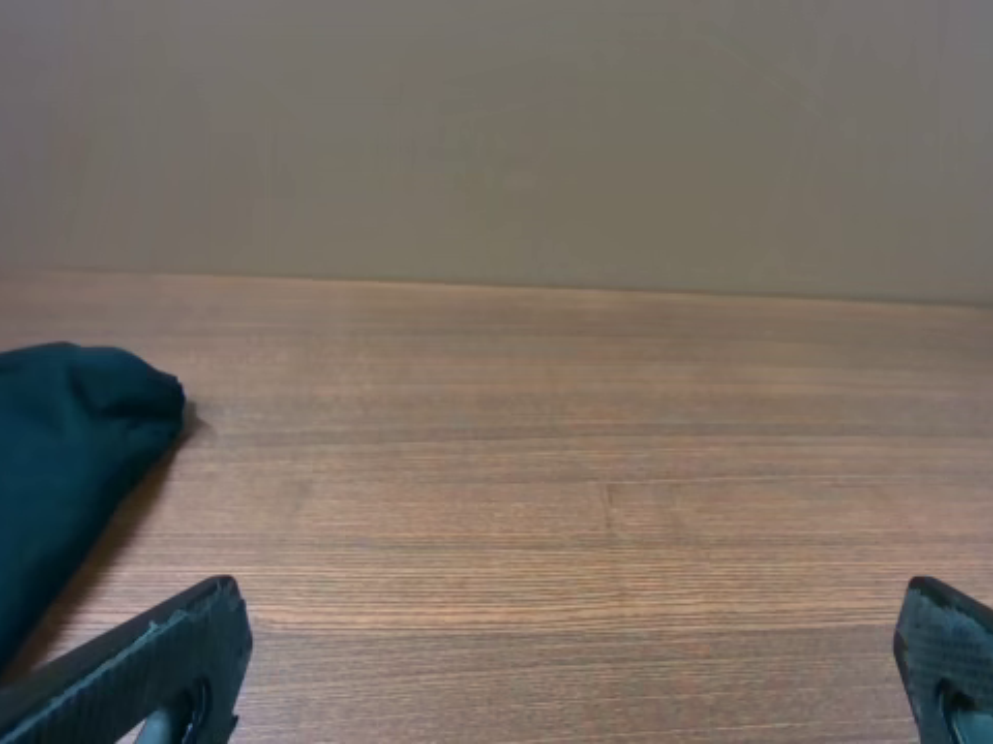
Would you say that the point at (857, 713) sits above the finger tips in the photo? no
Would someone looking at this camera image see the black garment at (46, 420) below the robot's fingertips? no
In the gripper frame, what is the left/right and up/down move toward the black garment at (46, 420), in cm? 26.4 centimeters to the left / 9.4 centimeters down
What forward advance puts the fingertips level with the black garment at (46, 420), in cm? 21.4 centimeters
